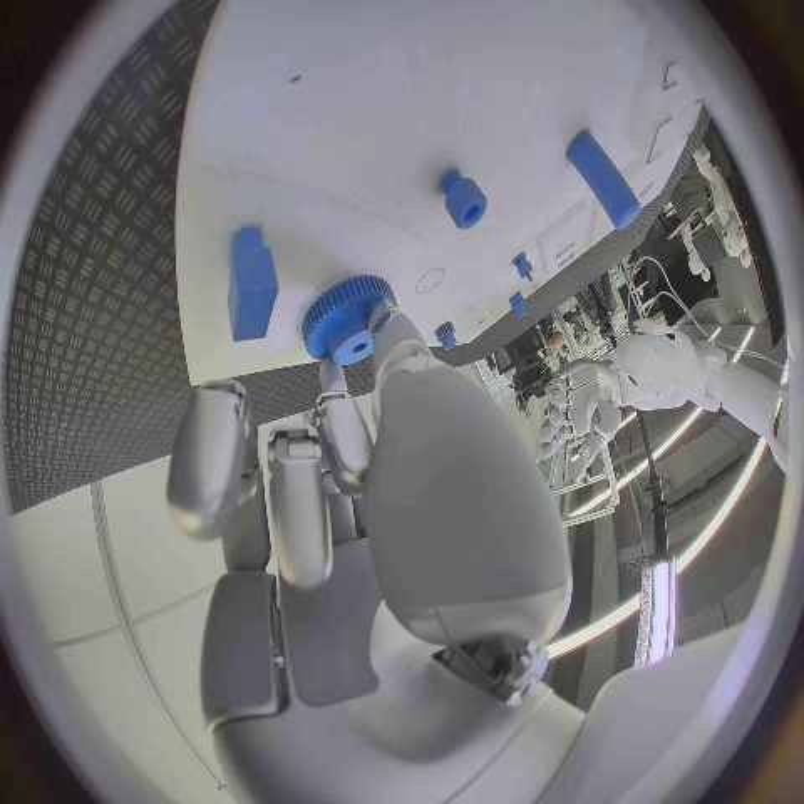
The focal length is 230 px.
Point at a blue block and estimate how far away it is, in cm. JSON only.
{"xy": [253, 282], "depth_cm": 5.6}
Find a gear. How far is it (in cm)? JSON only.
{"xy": [349, 320], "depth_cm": 12.4}
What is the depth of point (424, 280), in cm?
15.2
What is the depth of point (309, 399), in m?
0.263
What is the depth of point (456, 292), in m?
0.191
